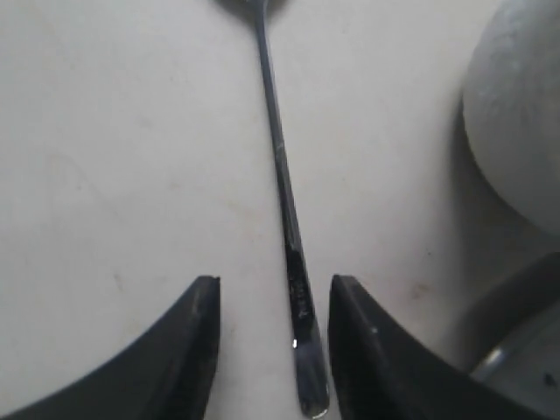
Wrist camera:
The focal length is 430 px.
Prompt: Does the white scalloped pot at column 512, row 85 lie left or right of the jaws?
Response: right

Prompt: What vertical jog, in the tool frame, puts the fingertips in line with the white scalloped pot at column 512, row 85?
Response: up by 5.9 cm

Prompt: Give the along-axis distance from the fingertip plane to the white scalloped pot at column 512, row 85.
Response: 0.9 cm

